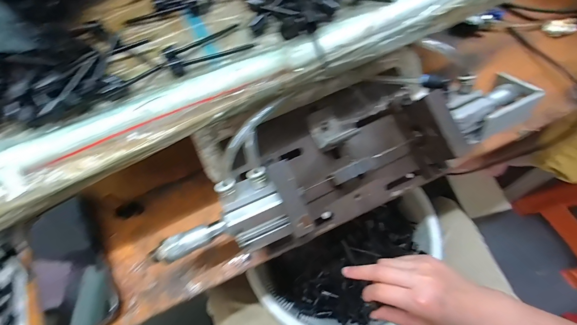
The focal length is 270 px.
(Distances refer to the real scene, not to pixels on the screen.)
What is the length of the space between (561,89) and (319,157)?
378 mm

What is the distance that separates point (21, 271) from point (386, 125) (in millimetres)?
480

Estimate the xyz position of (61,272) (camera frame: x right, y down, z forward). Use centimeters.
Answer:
(-27.8, 13.5, 33.1)

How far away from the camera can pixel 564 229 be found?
2.925ft

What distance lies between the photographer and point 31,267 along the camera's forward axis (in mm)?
332

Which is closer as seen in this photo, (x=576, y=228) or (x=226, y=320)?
(x=226, y=320)

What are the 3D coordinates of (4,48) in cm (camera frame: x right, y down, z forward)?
(-24.7, -9.9, 23.4)

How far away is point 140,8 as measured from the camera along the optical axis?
295mm

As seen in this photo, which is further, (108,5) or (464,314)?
(108,5)

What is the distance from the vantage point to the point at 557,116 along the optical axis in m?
0.38

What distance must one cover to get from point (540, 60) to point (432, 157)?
28.7 cm

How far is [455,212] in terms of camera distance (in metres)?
0.57

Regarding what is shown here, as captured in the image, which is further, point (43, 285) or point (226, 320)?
point (226, 320)

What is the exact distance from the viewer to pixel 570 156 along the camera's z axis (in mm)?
577

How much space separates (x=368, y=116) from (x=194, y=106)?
0.682ft

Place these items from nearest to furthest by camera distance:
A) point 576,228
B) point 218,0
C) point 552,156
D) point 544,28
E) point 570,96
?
point 218,0 < point 570,96 < point 544,28 < point 552,156 < point 576,228

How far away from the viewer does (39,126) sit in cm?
23.2

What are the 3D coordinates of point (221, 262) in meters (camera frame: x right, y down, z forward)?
(-0.079, 0.118, 0.318)

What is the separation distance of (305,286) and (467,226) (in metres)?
0.34

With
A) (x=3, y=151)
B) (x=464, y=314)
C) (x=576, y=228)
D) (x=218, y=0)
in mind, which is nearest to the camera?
(x=3, y=151)

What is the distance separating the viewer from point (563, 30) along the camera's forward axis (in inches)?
17.12

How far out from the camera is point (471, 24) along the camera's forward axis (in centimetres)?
43.6

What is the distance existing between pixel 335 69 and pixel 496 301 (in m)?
0.29
